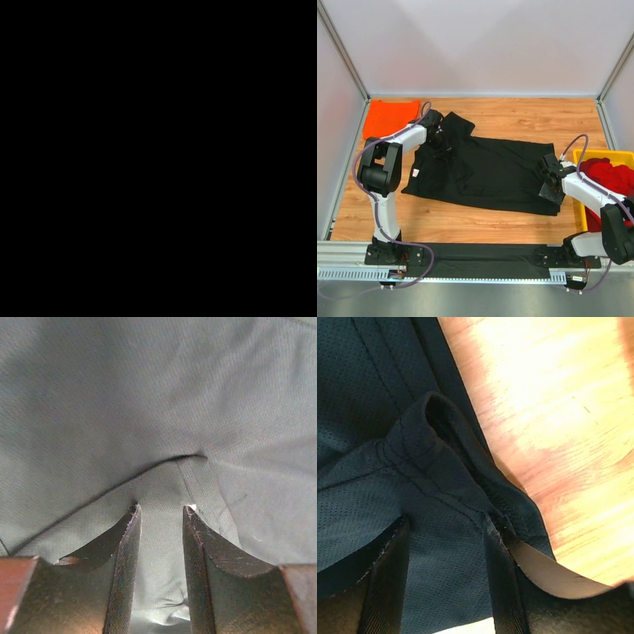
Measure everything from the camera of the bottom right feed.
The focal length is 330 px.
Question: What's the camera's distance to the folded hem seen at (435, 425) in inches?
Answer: 5.0 inches.

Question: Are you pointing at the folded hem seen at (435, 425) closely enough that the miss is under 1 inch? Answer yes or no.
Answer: No.

